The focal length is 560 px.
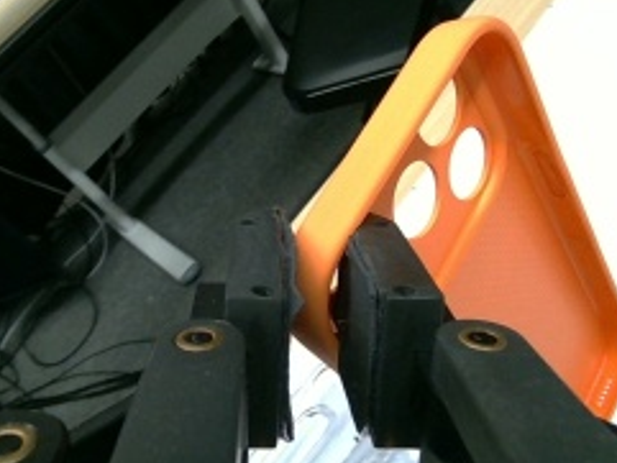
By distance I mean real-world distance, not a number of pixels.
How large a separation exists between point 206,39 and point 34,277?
88.8 centimetres

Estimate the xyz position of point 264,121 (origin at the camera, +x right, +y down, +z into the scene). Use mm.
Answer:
(-138, -340, 1738)

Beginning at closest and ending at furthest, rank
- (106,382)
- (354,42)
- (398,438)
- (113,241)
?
(398,438)
(354,42)
(106,382)
(113,241)

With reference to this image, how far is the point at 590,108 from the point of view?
396mm

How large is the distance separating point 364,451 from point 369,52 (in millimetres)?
757

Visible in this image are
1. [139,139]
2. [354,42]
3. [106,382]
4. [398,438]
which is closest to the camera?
[398,438]

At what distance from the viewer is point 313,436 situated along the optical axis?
1.089 ft

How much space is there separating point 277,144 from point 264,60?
0.41 meters

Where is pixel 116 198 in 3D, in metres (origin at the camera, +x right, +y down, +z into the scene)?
(-0.654, -0.113, 1.862)

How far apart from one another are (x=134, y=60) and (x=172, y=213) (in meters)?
0.45

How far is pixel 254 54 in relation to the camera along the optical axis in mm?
2023

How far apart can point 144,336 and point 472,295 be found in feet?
4.50

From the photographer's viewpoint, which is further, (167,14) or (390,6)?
(167,14)

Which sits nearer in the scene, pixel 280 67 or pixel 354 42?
pixel 354 42

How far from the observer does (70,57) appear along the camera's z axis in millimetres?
1623

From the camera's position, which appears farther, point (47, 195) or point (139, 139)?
point (139, 139)

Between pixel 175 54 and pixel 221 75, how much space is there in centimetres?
42.4

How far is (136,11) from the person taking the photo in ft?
5.61

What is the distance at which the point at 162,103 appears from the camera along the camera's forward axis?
6.774 ft

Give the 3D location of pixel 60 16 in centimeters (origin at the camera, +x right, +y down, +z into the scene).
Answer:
(-39.1, -33.8, 86.4)

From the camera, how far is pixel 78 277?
5.533ft

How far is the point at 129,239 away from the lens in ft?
5.36

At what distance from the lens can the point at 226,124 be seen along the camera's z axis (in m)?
1.83
